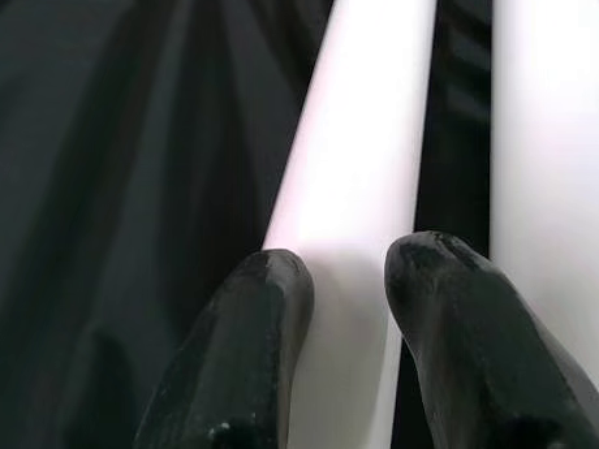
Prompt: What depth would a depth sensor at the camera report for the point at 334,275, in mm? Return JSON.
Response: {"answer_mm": 106}

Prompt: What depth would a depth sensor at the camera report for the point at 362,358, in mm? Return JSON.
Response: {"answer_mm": 101}

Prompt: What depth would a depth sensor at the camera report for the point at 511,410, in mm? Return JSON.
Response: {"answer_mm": 57}

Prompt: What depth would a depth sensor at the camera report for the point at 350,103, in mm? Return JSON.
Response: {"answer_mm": 141}

